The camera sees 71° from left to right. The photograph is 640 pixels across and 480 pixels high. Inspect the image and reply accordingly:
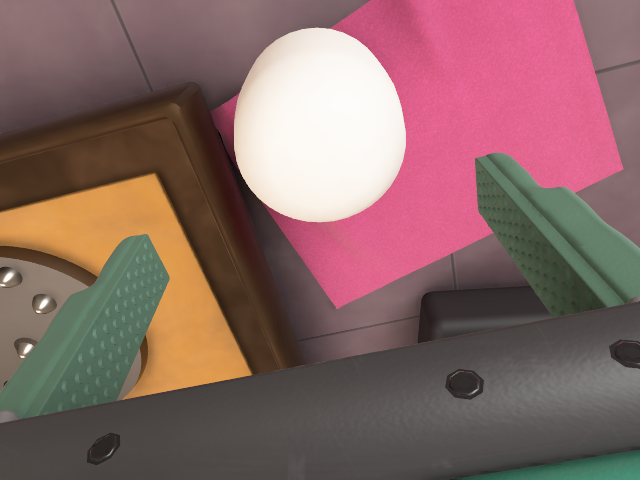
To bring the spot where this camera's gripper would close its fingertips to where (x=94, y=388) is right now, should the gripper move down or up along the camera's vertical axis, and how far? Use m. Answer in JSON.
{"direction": "down", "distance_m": 0.043}

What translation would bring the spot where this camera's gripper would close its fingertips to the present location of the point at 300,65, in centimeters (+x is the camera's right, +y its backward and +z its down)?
(-0.7, -7.0, -8.1)

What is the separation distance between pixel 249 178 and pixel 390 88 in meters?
0.091

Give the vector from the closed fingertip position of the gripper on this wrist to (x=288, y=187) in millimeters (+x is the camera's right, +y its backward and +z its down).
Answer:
(-14, -85, -22)

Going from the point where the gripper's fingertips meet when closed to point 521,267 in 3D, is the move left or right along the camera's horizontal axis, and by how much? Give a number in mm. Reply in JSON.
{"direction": "right", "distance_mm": 56}

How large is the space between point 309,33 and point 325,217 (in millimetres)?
113

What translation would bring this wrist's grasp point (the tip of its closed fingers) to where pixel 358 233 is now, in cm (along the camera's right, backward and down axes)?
(3.9, -27.2, 0.0)

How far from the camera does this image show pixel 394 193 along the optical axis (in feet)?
1.345

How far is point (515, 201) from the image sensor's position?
11.5 centimetres

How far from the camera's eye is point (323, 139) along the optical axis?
223mm

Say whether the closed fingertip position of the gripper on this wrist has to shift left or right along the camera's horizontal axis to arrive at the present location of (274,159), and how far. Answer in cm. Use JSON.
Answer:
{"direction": "left", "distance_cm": 2.1}

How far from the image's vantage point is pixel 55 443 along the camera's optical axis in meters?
0.066

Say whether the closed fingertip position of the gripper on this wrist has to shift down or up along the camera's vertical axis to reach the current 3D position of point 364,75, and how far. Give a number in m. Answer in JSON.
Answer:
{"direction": "up", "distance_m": 0.077}

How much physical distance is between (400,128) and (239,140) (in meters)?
0.087

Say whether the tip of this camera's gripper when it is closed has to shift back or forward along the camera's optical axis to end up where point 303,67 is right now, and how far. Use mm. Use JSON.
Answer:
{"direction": "forward", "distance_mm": 69}

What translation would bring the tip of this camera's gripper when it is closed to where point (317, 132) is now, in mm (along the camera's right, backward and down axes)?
(2, -69, -47)

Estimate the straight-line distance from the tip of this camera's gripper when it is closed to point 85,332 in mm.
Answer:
75

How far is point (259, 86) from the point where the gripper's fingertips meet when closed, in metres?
0.109

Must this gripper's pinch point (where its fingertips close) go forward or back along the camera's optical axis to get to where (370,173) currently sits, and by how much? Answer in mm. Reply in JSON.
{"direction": "forward", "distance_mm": 83}

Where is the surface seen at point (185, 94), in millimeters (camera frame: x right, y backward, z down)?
(-97, -321, -105)
